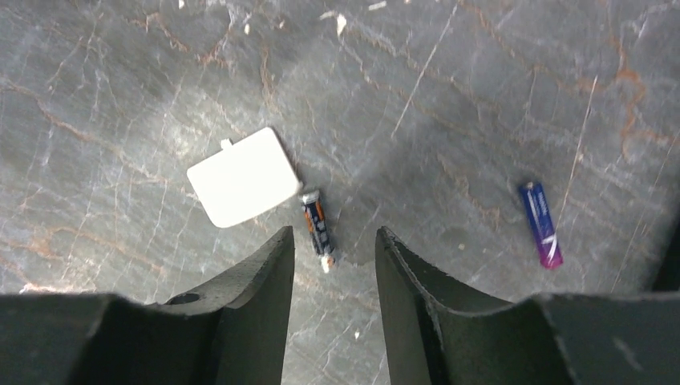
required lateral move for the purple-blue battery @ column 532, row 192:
Right
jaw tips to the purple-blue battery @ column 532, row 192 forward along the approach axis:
2.0 centimeters
